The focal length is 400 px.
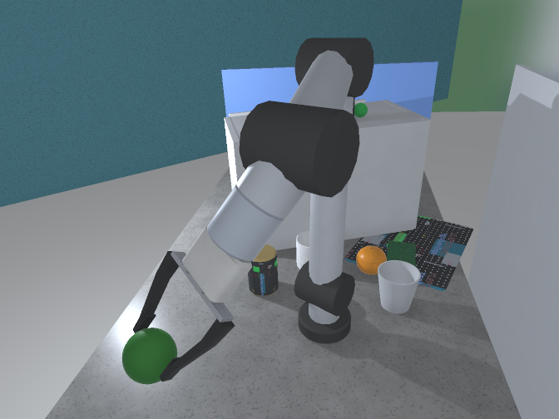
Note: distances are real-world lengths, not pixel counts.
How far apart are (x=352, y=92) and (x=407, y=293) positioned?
467 mm

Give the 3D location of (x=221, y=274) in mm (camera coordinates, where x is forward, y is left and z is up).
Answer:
(429, 63, -71)

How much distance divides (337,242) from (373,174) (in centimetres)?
41.6

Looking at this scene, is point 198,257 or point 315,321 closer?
point 198,257

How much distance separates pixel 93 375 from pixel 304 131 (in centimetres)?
69.7

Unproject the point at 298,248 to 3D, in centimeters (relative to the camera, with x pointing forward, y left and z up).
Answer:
(103.9, -4.9, -10.1)

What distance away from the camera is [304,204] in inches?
43.27

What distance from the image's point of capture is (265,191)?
1.309 feet

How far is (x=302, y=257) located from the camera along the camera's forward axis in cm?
103.6

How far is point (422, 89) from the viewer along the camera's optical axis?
1541 mm

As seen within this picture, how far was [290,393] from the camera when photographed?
2.392 ft

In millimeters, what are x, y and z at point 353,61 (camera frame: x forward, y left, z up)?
(594, -110, 220)

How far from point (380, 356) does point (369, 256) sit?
0.868 feet

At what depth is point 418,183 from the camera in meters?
1.149

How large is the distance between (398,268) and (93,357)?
697 millimetres

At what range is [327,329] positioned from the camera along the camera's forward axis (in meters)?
0.820

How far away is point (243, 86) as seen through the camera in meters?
1.646

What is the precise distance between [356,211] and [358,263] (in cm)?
18.7

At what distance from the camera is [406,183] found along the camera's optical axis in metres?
1.140
